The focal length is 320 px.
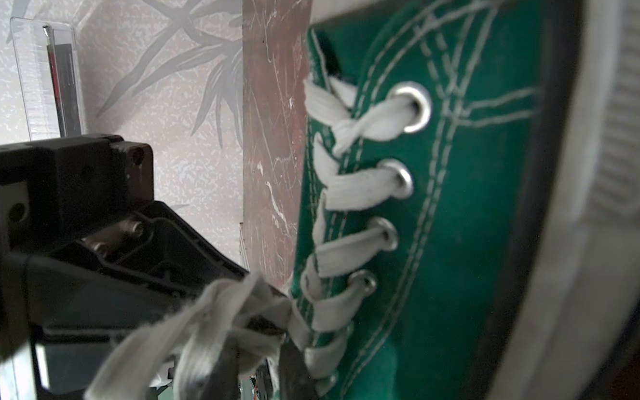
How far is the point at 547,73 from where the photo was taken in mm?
53

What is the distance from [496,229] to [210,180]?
0.73 meters

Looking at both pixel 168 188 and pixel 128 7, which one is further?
pixel 168 188

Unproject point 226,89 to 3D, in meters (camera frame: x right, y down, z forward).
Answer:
(-0.204, -0.221, 0.663)

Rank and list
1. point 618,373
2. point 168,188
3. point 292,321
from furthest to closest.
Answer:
point 168,188, point 292,321, point 618,373

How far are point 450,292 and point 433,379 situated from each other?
0.070 ft

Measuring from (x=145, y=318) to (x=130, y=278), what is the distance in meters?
0.01

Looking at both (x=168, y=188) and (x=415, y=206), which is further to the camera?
(x=168, y=188)

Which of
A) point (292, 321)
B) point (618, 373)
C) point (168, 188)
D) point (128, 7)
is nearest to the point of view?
point (618, 373)

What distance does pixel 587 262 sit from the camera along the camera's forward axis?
0.197 ft

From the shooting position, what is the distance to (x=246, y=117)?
0.58 metres

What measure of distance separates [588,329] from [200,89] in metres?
0.69

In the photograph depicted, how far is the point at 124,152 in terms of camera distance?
124 mm

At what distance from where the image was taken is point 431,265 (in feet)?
0.25

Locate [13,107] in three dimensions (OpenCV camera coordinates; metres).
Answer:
(-0.612, -0.171, 0.535)

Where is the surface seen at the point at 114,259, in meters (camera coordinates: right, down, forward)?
(-0.078, 0.022, 0.113)

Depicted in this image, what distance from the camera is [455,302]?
74 mm

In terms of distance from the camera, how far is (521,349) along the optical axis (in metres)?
0.07

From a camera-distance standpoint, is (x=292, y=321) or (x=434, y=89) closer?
(x=434, y=89)

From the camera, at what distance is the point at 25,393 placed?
9.7 centimetres

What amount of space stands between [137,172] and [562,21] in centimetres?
14.1

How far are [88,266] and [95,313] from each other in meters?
0.01

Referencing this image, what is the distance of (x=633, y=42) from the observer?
4.9 cm
